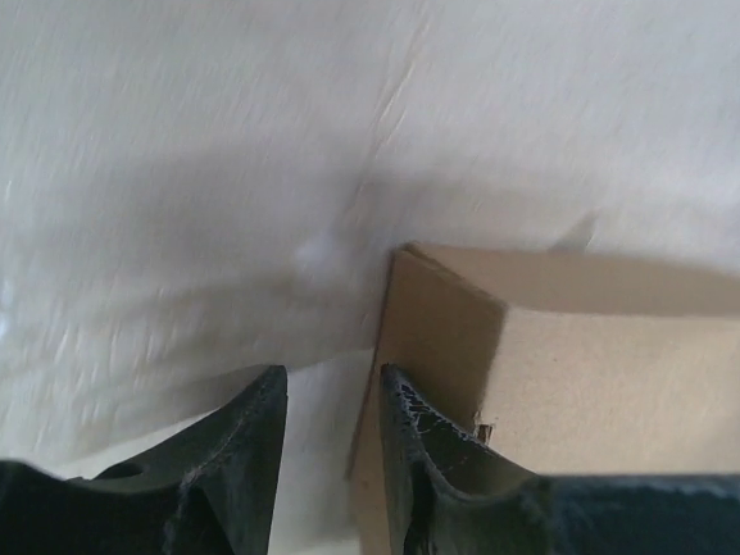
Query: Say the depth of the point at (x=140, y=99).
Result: 11.2 cm
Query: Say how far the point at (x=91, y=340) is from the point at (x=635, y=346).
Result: 14.3 cm
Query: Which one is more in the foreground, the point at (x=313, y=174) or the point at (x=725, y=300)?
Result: The point at (x=313, y=174)
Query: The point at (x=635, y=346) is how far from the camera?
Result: 13.5 cm
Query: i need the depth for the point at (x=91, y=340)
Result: 12.3 cm
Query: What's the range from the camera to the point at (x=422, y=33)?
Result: 13.7 cm
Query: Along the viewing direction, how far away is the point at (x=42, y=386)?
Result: 12.1 cm
